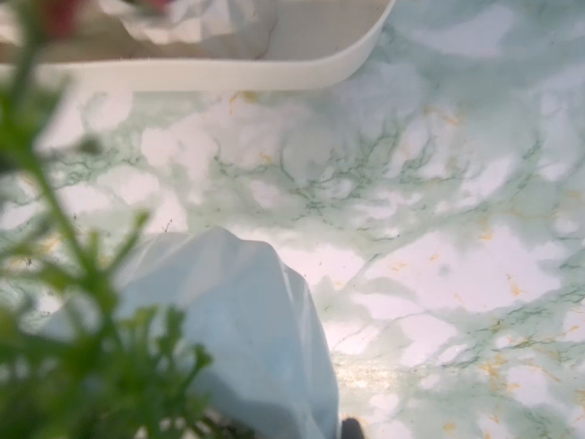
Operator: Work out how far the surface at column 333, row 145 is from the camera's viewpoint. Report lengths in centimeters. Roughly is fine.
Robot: Roughly 26 centimeters from the viewpoint.
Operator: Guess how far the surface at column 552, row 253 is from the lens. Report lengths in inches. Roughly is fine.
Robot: Approximately 10 inches.
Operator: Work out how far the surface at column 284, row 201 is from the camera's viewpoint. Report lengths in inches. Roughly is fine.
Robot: 10 inches, roughly.
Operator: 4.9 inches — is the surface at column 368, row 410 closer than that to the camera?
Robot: no
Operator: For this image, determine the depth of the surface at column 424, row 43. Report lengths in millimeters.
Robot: Somewhere near 246 millimeters.
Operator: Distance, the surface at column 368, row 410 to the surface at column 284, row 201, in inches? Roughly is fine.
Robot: roughly 6 inches
